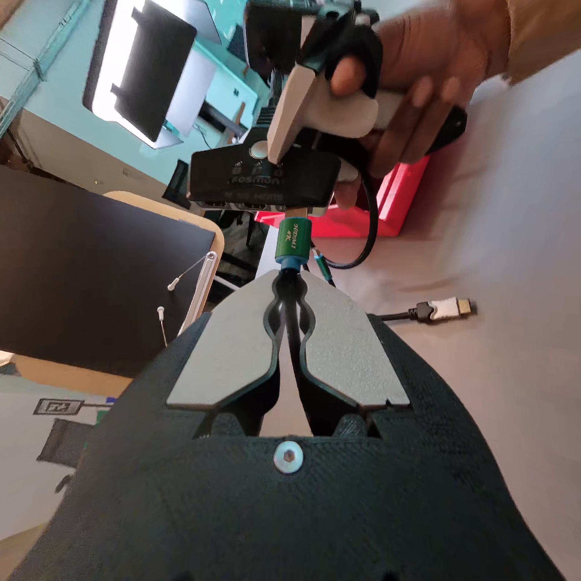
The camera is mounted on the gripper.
Q1. how much further is the red bin at pixel [389, 204] than the black switch at pixel [264, 179] from the cam
Use centimeters. Number only.
A1. 14.2

Q2. how much further is the spot at pixel [335, 152] than the spot at pixel [303, 158] from the cam
Use centimeters. Number only.
A2. 4.0

Q3. how much further is the spot at pixel [153, 330] than the pale grey counter at pixel [471, 393] from the cam
Use centimeters. Number only.
A3. 20.3

Q4. how much further is the spot at pixel [371, 173] than the green HDMI plug at pixel [293, 240] from the cam
Use centimeters. Number only.
A4. 7.2

Q5. how much further is the spot at pixel [155, 172] than the spot at pixel [71, 282] from the cam
Use centimeters. Number only.
A5. 393.8

Q6. Looking at this photo, what's the depth of the spot at pixel [50, 235]? Use centimeters. Number only.
A6. 41.1

